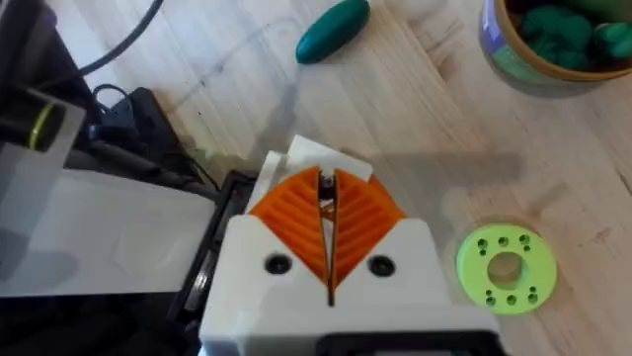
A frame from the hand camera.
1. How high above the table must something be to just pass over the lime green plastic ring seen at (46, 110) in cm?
It reaches 28.5 centimetres.
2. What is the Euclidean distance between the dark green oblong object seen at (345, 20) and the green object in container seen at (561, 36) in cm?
Roughly 18.8 centimetres in a straight line.
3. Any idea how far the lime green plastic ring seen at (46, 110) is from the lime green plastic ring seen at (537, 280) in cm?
Approximately 39.8 centimetres.
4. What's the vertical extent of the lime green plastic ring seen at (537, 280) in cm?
It's 1.9 centimetres tall.
